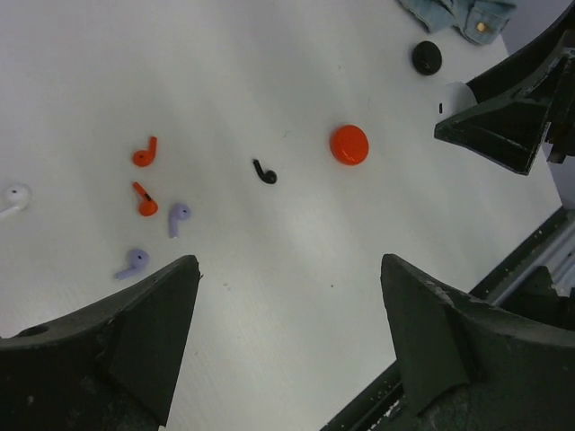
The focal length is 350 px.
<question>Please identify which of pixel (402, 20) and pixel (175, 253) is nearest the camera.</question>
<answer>pixel (175, 253)</answer>
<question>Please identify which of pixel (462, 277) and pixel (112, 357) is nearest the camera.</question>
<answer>pixel (112, 357)</answer>
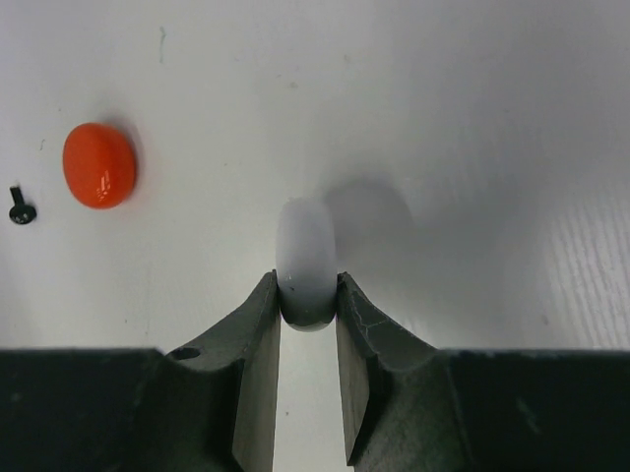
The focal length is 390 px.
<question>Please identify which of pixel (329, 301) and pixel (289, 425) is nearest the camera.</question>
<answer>pixel (329, 301)</answer>
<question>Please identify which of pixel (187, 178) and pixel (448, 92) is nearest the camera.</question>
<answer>pixel (448, 92)</answer>
